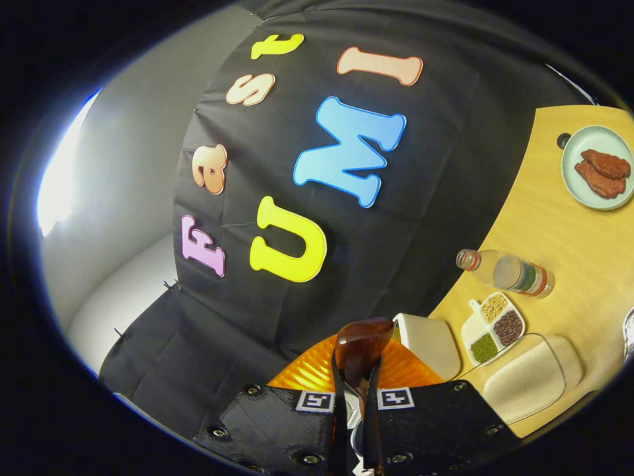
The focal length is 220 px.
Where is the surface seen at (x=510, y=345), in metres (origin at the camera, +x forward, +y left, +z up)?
(0.210, -0.335, -0.224)

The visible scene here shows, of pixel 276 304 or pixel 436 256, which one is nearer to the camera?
pixel 436 256

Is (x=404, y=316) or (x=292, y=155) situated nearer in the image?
(x=404, y=316)

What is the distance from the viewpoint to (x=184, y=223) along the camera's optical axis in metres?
0.95

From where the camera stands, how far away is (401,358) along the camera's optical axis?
0.301ft

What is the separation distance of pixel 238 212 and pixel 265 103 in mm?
492

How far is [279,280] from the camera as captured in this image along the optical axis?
830 millimetres

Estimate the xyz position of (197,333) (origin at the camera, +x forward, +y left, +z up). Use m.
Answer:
(1.008, 0.746, -0.624)

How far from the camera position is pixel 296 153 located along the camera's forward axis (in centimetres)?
65.5

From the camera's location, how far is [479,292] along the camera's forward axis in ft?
1.34

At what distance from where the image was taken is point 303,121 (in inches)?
24.06

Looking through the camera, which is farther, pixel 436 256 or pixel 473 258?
pixel 436 256

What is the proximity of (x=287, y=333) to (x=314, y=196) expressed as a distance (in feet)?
2.29

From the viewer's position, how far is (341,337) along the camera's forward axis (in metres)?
0.09

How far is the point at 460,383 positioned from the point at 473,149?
0.67m

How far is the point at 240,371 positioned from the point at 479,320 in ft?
4.01

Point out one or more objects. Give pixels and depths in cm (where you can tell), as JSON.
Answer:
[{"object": "plastic bottle", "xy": [510, 272], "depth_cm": 19.9}, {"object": "rice container", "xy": [530, 378]}, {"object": "wooden table", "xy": [576, 244]}, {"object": "spoon", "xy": [360, 342], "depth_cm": 8.5}]

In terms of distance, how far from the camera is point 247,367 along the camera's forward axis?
943 millimetres
